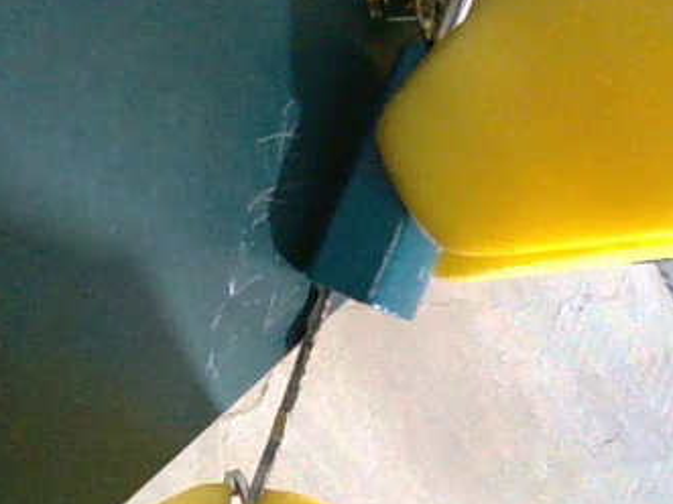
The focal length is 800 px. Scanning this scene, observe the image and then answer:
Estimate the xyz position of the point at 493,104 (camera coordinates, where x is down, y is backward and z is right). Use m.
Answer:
(-0.012, -0.068, 0.013)

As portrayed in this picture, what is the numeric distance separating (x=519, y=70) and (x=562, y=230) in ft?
0.044

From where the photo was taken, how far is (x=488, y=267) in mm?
76

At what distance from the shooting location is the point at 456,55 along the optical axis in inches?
2.72

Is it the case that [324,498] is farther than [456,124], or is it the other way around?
[324,498]

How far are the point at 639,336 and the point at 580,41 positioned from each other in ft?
1.589

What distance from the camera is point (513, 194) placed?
69 mm

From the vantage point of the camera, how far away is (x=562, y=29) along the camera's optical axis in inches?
2.49

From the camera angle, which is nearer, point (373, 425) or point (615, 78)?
point (615, 78)

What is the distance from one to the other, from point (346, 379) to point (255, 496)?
0.573 ft

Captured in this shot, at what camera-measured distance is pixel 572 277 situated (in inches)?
18.14

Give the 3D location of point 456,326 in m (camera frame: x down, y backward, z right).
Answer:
(0.030, -0.334, 0.048)

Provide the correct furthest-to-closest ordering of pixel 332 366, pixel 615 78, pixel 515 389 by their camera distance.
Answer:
pixel 515 389 → pixel 332 366 → pixel 615 78

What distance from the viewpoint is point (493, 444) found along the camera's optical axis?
0.319 metres

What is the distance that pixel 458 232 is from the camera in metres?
0.073

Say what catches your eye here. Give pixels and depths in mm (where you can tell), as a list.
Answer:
- blue padlock (373, 255): 74 mm
- key (291, 397)

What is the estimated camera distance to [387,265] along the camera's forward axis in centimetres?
7.4
